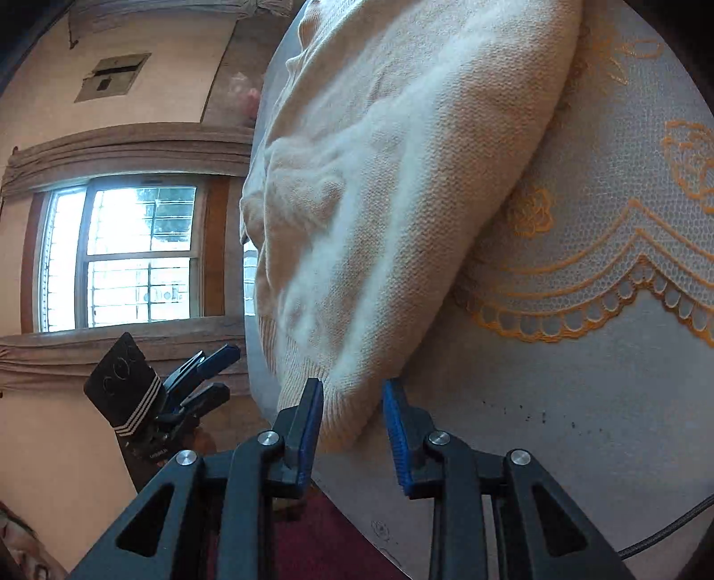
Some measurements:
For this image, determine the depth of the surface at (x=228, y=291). Around 63.2 in.
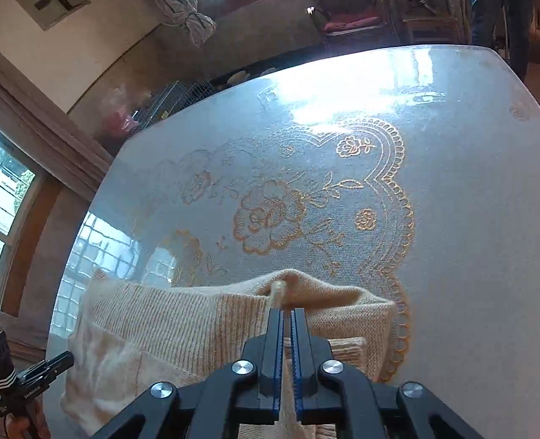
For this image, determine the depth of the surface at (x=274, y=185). Around 12.8 in.
